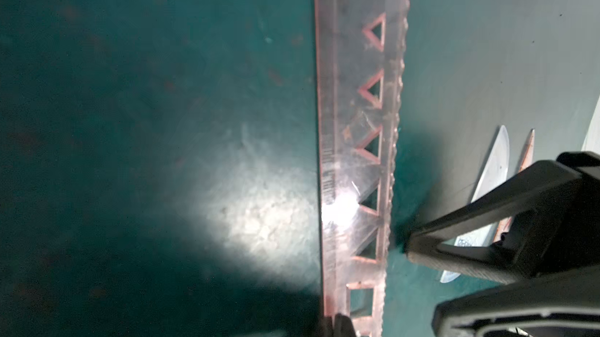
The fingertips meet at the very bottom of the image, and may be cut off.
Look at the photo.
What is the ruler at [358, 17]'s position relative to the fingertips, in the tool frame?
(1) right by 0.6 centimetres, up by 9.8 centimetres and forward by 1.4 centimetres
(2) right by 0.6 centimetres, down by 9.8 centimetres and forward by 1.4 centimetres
(1) right by 0.6 centimetres, up by 9.8 centimetres and forward by 1.4 centimetres
